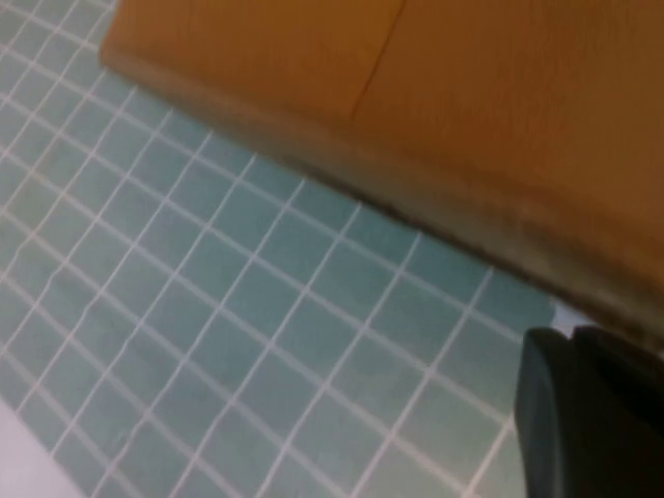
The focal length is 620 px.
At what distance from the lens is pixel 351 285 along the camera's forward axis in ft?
1.289

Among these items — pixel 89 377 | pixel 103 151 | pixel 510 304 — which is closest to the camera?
pixel 510 304

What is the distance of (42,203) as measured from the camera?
1.719 feet

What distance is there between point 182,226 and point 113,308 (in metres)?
0.076

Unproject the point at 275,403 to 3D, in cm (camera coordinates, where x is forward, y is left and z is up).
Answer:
(38.0, 2.9, -8.9)

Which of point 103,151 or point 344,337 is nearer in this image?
point 344,337

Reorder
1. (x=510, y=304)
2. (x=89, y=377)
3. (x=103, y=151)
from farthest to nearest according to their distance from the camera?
(x=103, y=151) > (x=89, y=377) > (x=510, y=304)

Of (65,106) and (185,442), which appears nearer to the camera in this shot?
(185,442)

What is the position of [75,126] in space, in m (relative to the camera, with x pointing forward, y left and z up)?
(0.548, 0.215, 0.113)

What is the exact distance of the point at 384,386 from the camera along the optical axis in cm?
36.0

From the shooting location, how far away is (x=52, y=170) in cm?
53.5

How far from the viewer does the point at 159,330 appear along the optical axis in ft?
1.415

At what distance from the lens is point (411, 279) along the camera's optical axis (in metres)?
0.380

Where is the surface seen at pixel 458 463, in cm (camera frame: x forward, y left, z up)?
(33.0, -7.0, -10.9)

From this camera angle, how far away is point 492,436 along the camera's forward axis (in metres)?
0.330

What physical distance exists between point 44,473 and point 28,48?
41.6cm

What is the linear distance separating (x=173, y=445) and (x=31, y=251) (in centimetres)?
21.7

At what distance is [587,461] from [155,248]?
421 millimetres

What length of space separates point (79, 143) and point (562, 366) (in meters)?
0.517

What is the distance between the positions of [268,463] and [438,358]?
116 millimetres

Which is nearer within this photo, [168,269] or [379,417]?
[379,417]

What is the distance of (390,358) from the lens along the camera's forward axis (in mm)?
365

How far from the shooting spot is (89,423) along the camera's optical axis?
1.382 ft
